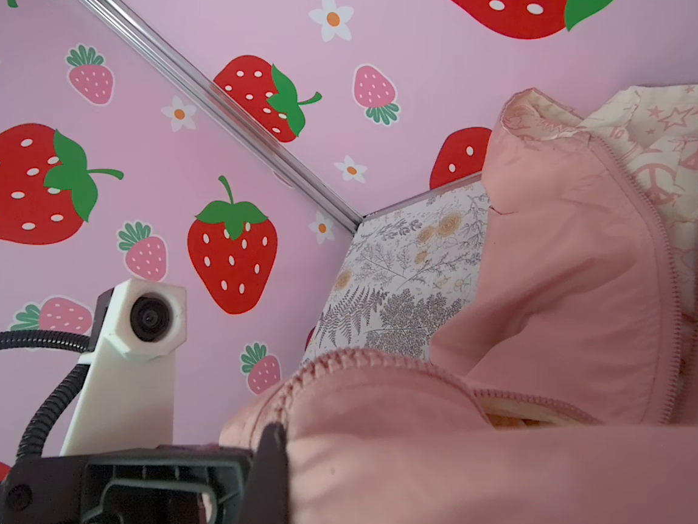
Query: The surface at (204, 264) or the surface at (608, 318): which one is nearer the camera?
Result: The surface at (608, 318)
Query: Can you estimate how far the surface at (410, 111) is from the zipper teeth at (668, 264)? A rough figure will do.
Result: 15 inches
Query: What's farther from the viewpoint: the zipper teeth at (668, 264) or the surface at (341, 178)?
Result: The surface at (341, 178)
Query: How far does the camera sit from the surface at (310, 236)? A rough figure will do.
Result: 32 inches
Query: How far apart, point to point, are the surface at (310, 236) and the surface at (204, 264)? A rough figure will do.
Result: 9 inches
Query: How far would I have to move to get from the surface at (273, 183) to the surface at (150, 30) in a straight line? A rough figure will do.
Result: 13 inches
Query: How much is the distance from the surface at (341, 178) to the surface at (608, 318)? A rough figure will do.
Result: 21 inches
